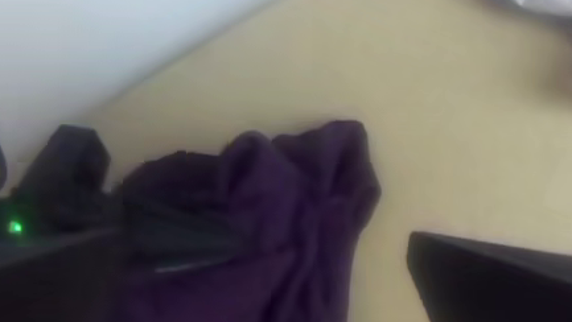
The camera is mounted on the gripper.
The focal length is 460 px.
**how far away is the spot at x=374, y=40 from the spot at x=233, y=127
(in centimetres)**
17.8 centimetres

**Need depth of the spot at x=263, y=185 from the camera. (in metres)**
0.339 metres

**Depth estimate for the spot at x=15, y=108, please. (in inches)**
35.6 inches

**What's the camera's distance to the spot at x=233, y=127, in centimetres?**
49.1 centimetres

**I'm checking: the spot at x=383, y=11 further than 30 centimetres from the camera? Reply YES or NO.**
YES

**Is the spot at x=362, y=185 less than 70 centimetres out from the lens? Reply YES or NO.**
YES

